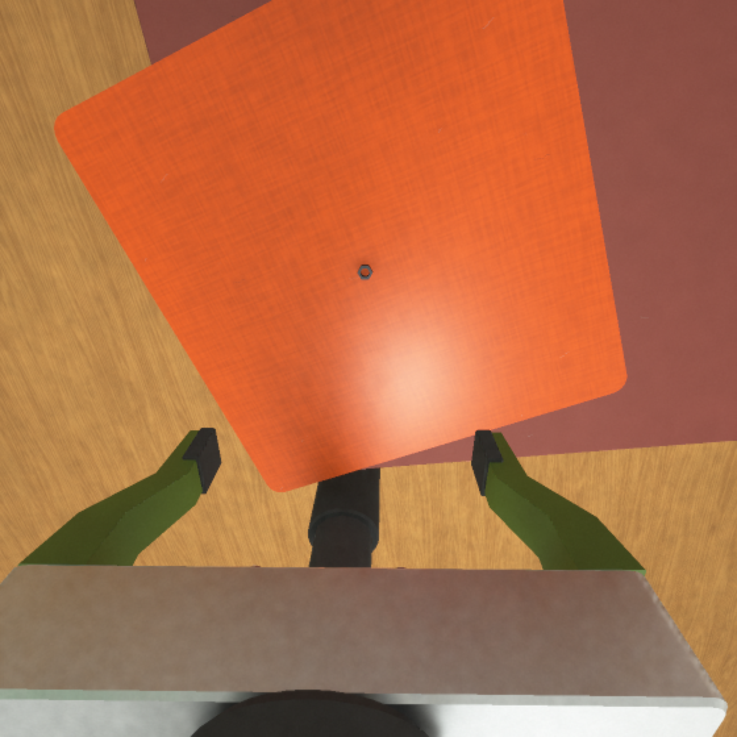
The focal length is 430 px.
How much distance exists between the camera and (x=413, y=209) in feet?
1.303

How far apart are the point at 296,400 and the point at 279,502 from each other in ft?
3.982

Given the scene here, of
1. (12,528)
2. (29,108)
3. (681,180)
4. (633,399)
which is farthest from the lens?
(12,528)

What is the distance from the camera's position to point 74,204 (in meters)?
1.175

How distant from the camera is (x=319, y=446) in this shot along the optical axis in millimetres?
510

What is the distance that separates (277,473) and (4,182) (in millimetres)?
1234

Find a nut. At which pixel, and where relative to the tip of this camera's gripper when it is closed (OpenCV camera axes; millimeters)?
(369, 269), offset (10, -126, 245)

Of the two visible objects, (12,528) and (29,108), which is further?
(12,528)

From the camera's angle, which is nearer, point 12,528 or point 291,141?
point 291,141

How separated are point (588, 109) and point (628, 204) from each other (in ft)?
0.293

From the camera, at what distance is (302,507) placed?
5.221 ft

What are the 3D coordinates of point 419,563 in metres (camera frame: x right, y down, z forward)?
(0.198, 0.762, 1.691)

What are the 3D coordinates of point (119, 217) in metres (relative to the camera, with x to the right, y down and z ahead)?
(-0.235, -0.142, 0.409)

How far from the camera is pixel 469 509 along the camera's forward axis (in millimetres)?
1570

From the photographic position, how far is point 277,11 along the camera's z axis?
0.340 m

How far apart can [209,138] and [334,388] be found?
26.4 cm

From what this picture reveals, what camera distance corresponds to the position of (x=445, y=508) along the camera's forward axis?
157.1cm

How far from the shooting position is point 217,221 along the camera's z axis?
16.04 inches
